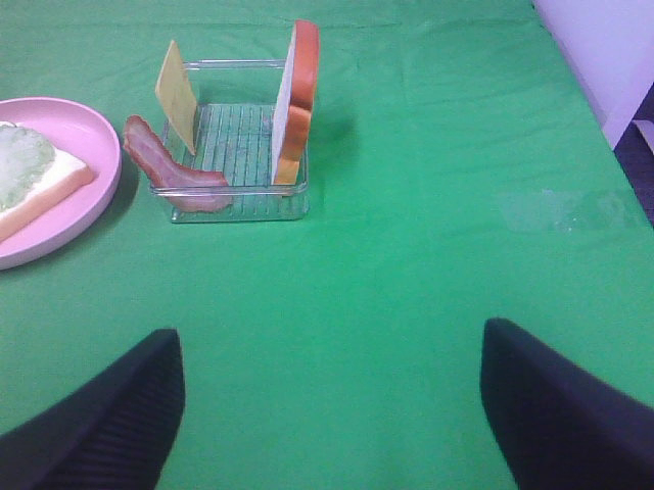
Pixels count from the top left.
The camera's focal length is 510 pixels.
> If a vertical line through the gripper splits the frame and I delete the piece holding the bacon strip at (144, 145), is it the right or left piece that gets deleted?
left
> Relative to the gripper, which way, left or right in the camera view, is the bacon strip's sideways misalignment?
left
